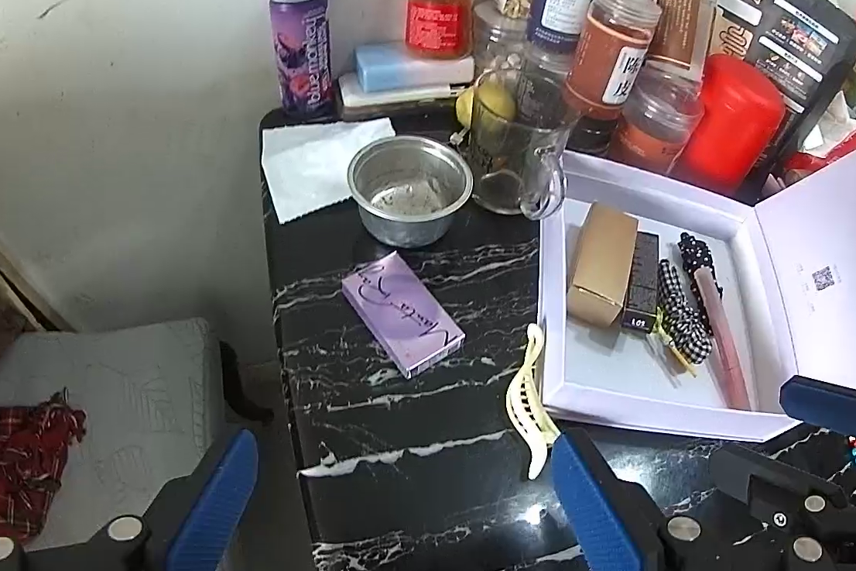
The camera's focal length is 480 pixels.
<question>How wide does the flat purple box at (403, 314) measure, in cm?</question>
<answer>5.3</answer>
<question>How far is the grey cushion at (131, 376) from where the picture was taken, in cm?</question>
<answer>60.8</answer>
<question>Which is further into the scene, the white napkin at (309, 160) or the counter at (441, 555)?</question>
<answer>white napkin</answer>
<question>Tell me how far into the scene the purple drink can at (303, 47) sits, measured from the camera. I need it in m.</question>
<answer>0.398</answer>
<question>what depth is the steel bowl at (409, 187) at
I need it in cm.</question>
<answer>41.6</answer>
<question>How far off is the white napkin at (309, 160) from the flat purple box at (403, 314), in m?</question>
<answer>0.182</answer>
